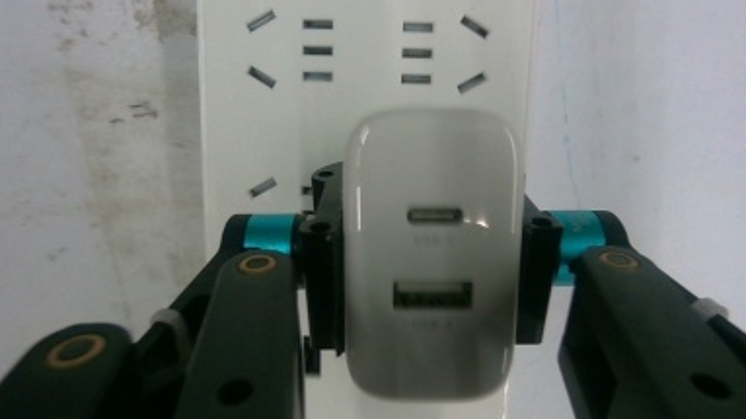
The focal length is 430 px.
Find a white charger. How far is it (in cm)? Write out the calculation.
Position in the image: (433, 176)
Edge pixels: (433, 110), (433, 398)
Apparent size = 398 - 110 = 288 px
True size ≈ 5.9 cm
Distance from the camera = focal length * true size / apparent size = 430 * 5.9 / 288 = 8.8 cm
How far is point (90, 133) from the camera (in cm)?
13.8
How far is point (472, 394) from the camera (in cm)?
8.8
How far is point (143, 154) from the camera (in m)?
0.139
